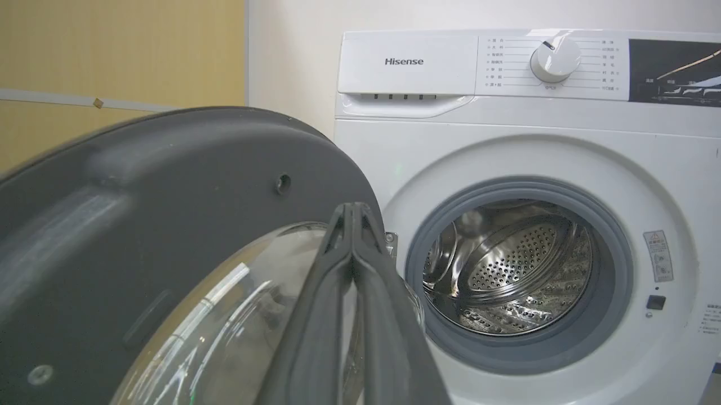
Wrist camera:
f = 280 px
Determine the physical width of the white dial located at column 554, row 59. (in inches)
Somewhere near 2.5in.
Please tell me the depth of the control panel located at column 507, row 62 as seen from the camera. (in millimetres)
Roughly 376mm.
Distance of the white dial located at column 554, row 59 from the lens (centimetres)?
The white dial located at column 554, row 59 sits about 35.3cm away.
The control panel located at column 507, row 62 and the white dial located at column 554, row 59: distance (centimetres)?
Roughly 5.8cm in a straight line.
